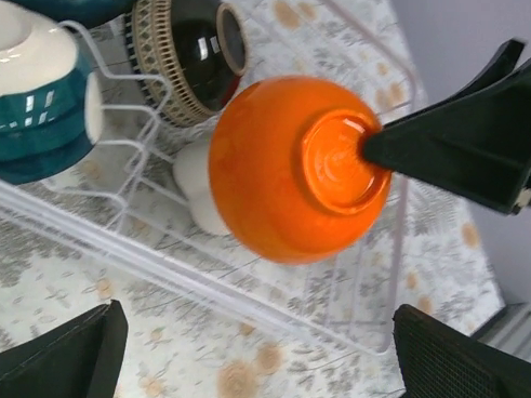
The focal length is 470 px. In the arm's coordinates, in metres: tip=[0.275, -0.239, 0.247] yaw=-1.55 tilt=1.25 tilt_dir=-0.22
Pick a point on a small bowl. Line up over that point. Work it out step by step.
Small bowl: pixel (182, 26)
Spot straight below the gripper: (66, 354)
Error right in the picture: about 0.023 m
Error up in the picture: about 0.218 m
Picture right, in the arm's axes = (cos(yaw), sin(yaw)) = (cos(-1.55), sin(-1.55)) = (0.021, -1.000)
Picture up, in the arm's axes = (-sin(yaw), cos(yaw)) = (1.000, 0.021)
Move = error right * picture right + error up * picture up = 0.023 * (0.021, -1.000) + 0.218 * (1.000, 0.021) = (0.218, -0.018) m
New position = tip + move = (0.275, -0.239) + (0.218, -0.018) = (0.493, -0.257) m
Length of the move = sqrt(0.218^2 + (-0.018)^2) = 0.219 m
Lined up before moving (within 0.02 m)? 0.219 >= 0.02, so no
